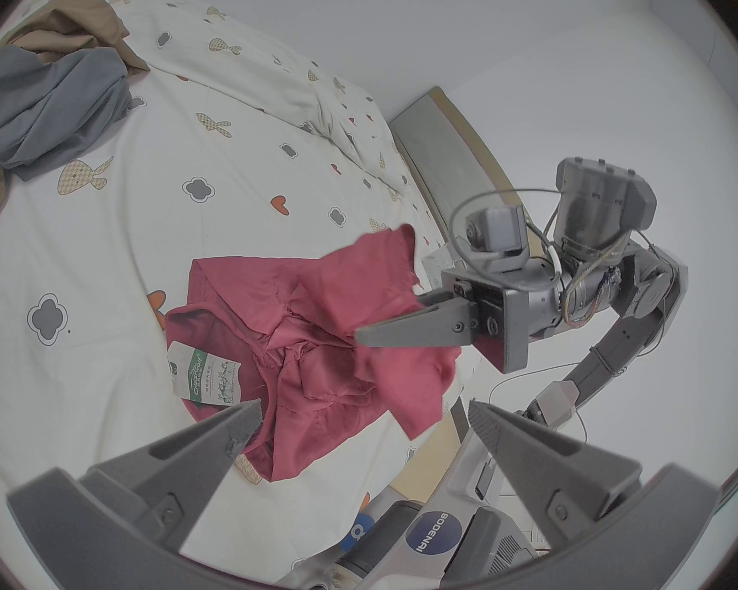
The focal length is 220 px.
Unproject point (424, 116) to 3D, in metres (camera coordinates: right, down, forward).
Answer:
(0.328, -1.025, 1.060)

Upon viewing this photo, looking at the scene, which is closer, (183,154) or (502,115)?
(183,154)

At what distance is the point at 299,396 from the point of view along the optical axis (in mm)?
236

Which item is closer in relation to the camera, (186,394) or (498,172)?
(186,394)

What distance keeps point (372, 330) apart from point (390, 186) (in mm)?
777

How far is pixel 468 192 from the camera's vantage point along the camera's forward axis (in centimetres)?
99.3

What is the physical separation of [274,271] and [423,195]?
1082 mm

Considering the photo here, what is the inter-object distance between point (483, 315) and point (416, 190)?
1110 millimetres

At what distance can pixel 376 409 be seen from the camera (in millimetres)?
325

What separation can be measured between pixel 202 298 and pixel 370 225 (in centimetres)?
44.5

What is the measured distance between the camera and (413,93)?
3.368ft

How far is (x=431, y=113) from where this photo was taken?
1.035 meters

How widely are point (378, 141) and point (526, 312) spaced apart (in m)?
0.871

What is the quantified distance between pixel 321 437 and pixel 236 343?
0.148 metres

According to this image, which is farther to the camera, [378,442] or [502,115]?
[502,115]

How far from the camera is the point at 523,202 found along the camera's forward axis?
956mm

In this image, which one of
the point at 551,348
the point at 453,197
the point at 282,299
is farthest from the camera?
the point at 453,197

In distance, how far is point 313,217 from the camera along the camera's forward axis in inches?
16.44

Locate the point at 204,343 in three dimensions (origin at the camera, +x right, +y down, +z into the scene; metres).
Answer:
(-0.162, 0.048, 0.186)

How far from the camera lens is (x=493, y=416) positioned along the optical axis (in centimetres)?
7.5

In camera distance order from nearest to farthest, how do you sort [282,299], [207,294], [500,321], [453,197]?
[500,321]
[207,294]
[282,299]
[453,197]

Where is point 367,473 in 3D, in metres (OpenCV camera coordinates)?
(0.000, 0.277, 0.291)

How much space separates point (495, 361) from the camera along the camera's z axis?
11.6cm
